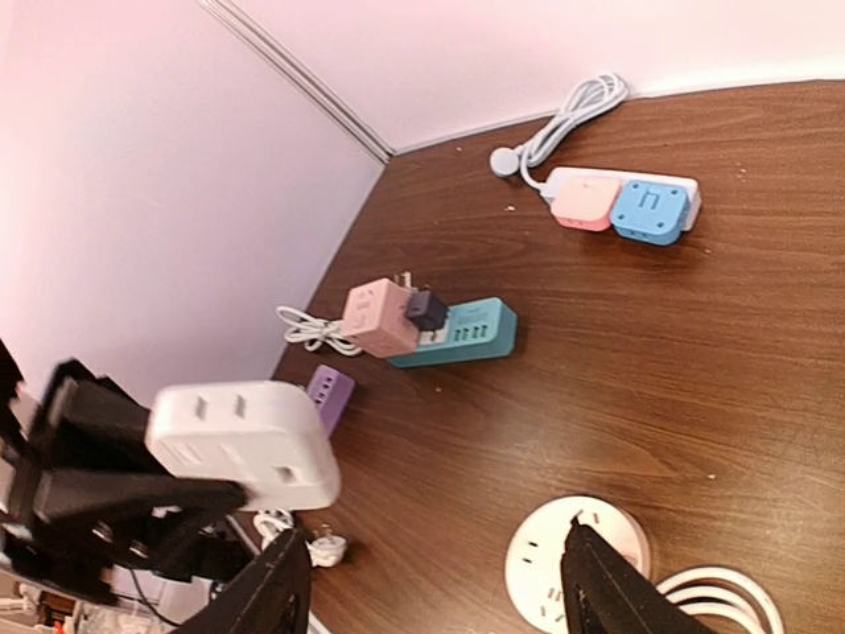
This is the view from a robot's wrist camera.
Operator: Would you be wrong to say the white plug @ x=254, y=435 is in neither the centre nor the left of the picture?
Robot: Yes
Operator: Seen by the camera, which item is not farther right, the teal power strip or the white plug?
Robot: The white plug
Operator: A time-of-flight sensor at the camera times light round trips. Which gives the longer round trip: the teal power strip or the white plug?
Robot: The teal power strip
